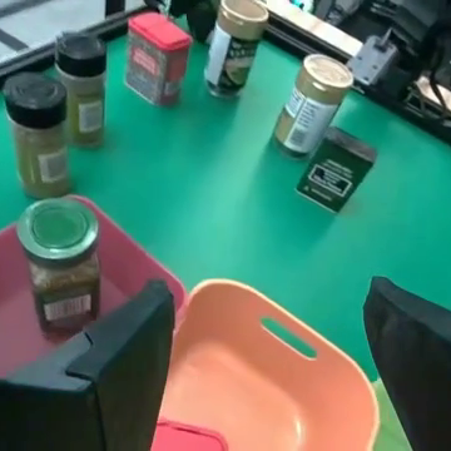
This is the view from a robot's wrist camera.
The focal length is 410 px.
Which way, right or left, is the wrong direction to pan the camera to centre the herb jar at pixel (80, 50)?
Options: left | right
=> right
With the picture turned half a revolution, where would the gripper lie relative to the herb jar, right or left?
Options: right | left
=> left
